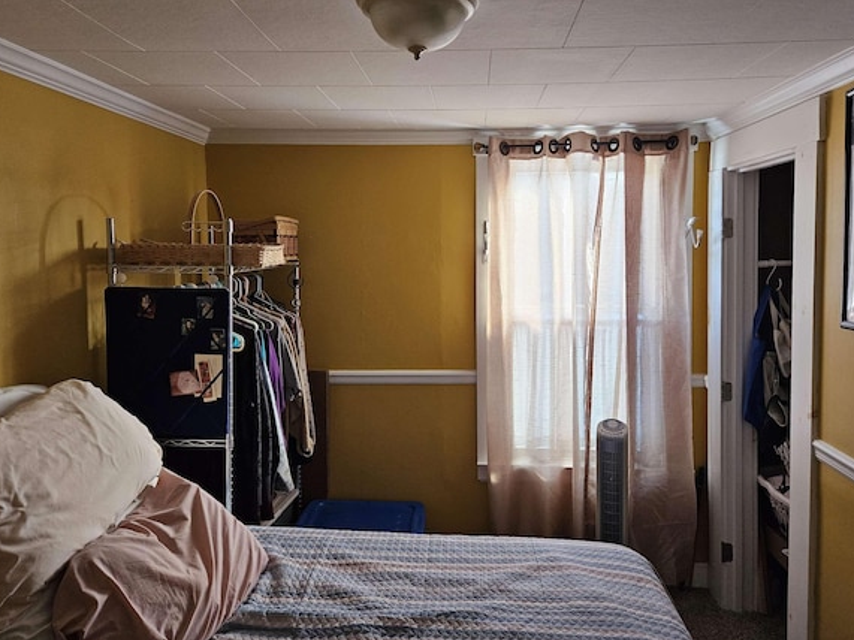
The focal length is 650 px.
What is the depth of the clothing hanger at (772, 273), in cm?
316.8
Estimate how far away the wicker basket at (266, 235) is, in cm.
302.0
